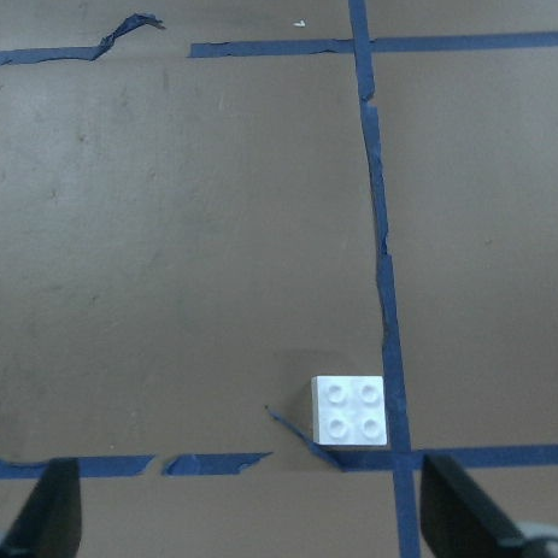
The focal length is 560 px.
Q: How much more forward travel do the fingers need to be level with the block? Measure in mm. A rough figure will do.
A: 106 millimeters
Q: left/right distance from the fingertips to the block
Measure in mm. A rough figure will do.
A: right by 56 millimeters
